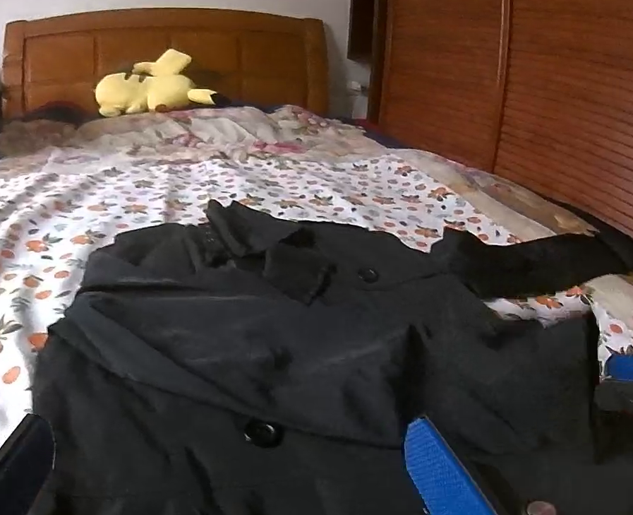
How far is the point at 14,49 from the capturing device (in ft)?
4.496

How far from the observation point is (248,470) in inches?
9.60

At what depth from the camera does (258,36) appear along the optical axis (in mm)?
1801

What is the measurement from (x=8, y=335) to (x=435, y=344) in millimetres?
398

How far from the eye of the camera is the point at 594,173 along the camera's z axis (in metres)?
0.883

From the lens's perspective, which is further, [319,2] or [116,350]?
[319,2]

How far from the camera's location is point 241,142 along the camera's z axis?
4.615 feet

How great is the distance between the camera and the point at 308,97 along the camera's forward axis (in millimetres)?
1951

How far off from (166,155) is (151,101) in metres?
0.552

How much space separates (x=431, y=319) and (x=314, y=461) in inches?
9.18

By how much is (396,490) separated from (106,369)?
23.1 centimetres

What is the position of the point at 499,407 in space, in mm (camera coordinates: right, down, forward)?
(148, 111, 305)

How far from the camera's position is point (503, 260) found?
0.588m

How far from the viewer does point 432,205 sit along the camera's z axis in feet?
2.816

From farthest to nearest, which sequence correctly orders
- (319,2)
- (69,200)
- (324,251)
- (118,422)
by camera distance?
(319,2) > (69,200) > (324,251) > (118,422)

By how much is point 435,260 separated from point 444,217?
28.5cm

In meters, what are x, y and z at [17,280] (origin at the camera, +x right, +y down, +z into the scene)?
(-0.348, 0.022, 0.424)

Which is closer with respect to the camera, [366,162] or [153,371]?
[153,371]

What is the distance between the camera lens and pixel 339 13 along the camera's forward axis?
1970mm

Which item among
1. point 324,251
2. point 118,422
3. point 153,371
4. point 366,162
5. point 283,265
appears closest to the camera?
point 118,422

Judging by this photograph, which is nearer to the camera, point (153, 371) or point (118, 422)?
point (118, 422)

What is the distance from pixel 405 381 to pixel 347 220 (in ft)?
1.504

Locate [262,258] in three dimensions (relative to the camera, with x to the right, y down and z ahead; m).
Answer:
(-0.066, 0.001, 0.531)
